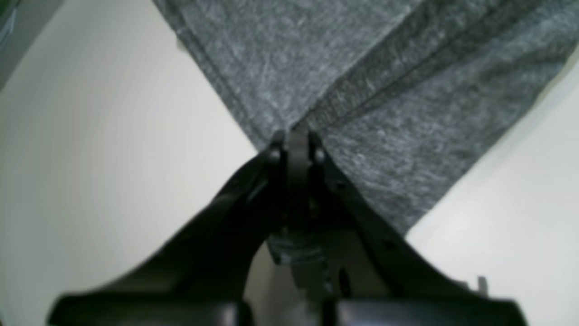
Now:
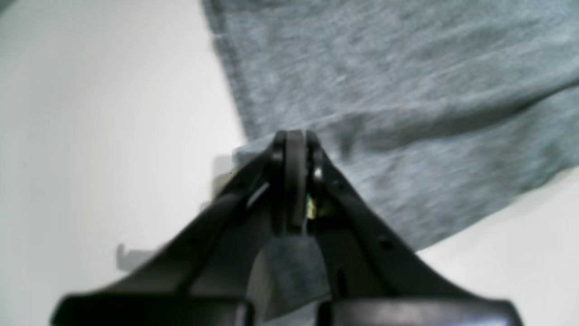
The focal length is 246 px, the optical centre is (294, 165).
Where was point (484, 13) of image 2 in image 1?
out of view
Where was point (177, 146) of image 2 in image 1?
[176, 142]
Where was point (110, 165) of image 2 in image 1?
[128, 179]
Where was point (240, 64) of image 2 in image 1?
[207, 49]
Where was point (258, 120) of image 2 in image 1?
[237, 90]
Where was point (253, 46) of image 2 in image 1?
[213, 27]
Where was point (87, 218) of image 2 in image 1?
[123, 230]
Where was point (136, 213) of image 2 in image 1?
[159, 212]
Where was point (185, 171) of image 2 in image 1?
[188, 161]
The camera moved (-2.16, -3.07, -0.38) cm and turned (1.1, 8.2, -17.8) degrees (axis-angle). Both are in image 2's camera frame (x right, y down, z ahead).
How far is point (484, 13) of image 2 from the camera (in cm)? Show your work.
Same point in image 1: out of view, so can't triangulate
Estimated depth ≈ 17.2 cm
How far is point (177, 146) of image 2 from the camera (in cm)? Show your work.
Same point in image 1: (176, 142)
Lens distortion: small
With the camera's turn undone = (176, 142) rotated by (-1.1, -8.2, 17.8) degrees = (144, 102)
Parallax in y = 102 − 146 = -44 px
Pixels from centre = 102 − 165 = -63 px
Depth = (focal length × move down − pixels from centre × move ahead) / parallax = (246 × (-3.07) − (-63) × (-0.38)) / (-44) = (-755.22 − 23.94) / (-44) = -779.16 / (-44) = 17.7 cm
